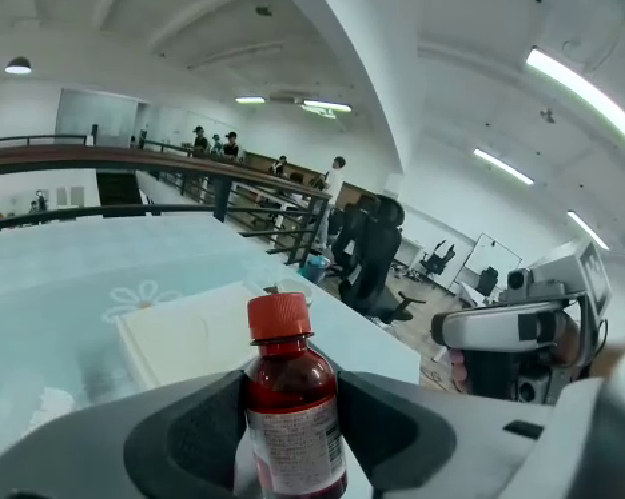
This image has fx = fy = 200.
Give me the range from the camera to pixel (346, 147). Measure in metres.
It's 5.12 metres away.
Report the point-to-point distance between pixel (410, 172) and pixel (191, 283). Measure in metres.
Somewhere around 5.42 metres.
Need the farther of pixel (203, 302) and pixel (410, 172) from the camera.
My answer is pixel (410, 172).
